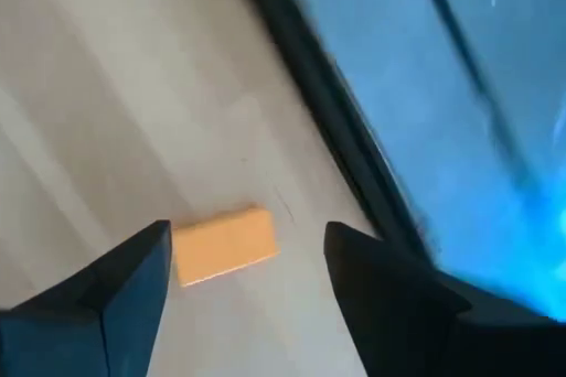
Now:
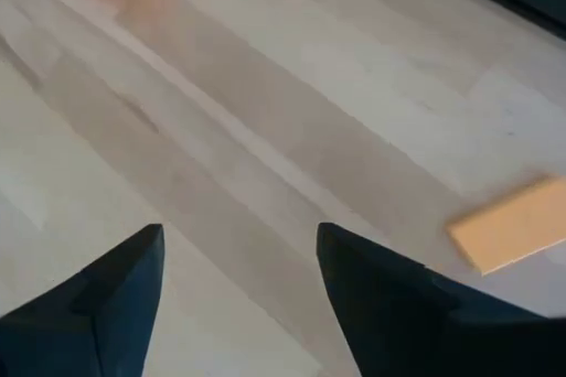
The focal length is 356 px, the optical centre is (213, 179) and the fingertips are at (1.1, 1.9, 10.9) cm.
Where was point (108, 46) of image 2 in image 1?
out of view
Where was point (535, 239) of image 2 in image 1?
[234, 259]
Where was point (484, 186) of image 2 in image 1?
[212, 202]
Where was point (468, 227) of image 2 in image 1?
[188, 237]
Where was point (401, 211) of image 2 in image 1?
[130, 206]
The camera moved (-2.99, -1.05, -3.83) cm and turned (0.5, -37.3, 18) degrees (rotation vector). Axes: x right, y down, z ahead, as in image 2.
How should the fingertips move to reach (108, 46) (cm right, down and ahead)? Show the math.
In image 1: out of view, so can't triangulate
Depth by eye ≈ 30.0 cm
Right of the camera = (x - centre x) × depth / focal length = (108 - 213) × 30.0 / 356 = -8.8 cm
Down from the camera = (y - centre y) × depth / focal length = (46 - 179) × 30.0 / 356 = -11.2 cm
Offset = (right, down, depth) - fingertips = (-8.8, -11.2, 30.0) - (1.1, 1.9, 10.9) = (-9.9, -13.1, 19.1) cm
Would closing now pinch that exact spot? no
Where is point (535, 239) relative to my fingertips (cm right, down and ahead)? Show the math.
In image 1: (234, 259)
Lens distortion: small, but the shift is too small to rely on once the turn is undone
Depth by eye ≈ 20.2 cm
Right of the camera ≈ 18.5 cm
Down from the camera ≈ 3.5 cm
Offset = (right, down, depth) - fingertips = (18.5, 3.5, 20.2) - (1.1, 1.9, 10.9) = (17.4, 1.6, 9.3) cm
Would closing now pinch that exact spot? no
